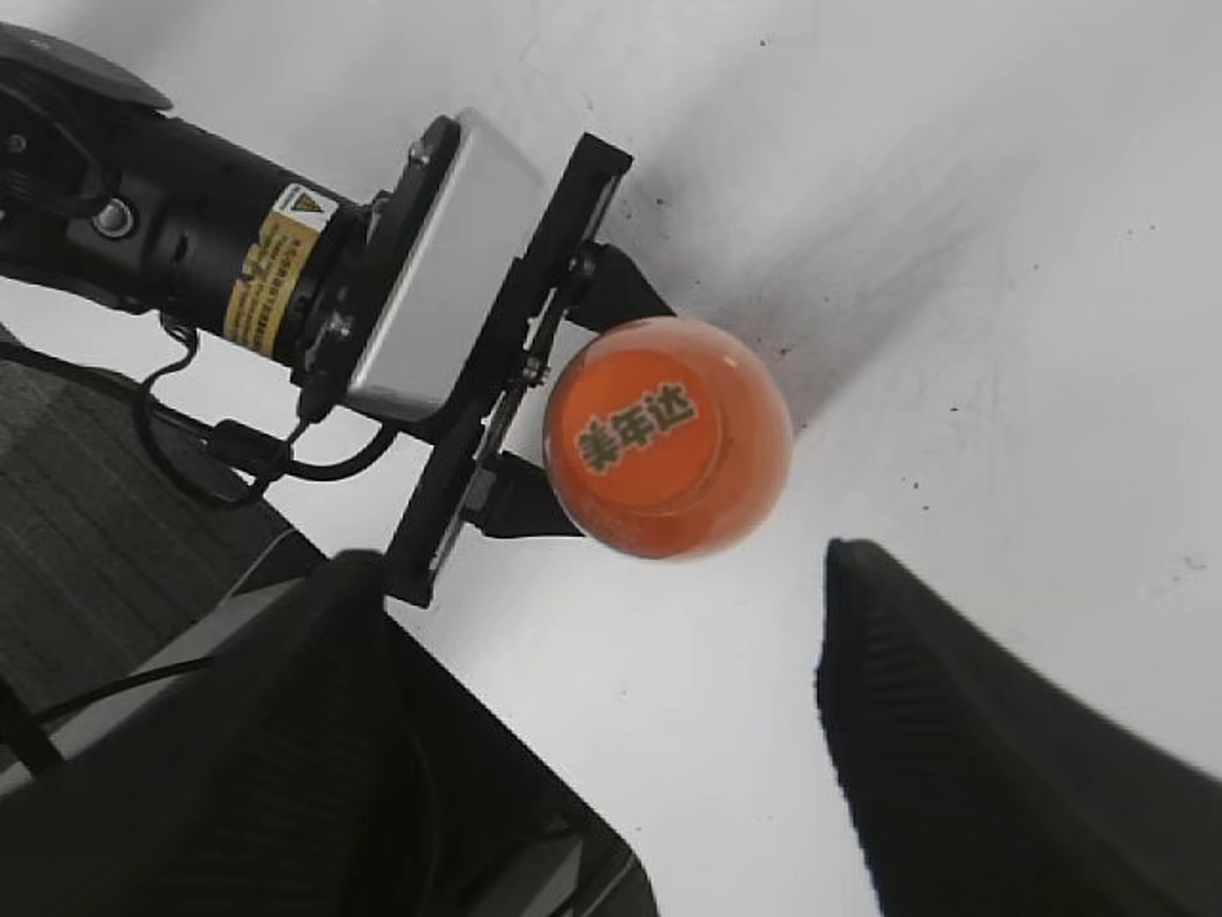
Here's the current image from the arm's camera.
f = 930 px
Determine the physical width of the label at x=273, y=266. I need it in mm. A rough figure will do.
~16 millimeters
The label at x=273, y=266, length end to end? I need it in mm. A rough figure will do.
~51 millimeters
Estimate how far from the lens the label at x=273, y=266 is. I need it in mm. A rough figure will do.
~270 millimeters
